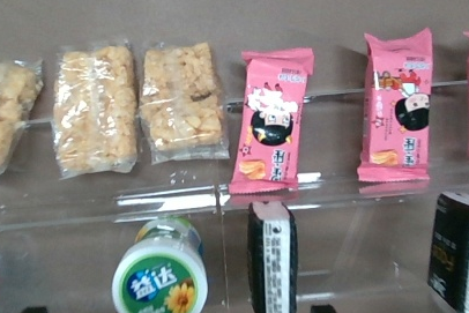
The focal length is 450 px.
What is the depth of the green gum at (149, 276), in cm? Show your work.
Real span ≈ 5.3 cm
Edges: (113, 276), (206, 276)
Span in the image = 206 - 113 = 93 px
Distance from the camera = focal length × real span / span in the image = 450 × 5.3 / 93 = 25.6 cm
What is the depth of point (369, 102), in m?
0.362
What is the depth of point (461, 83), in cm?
40.2
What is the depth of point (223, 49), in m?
0.413
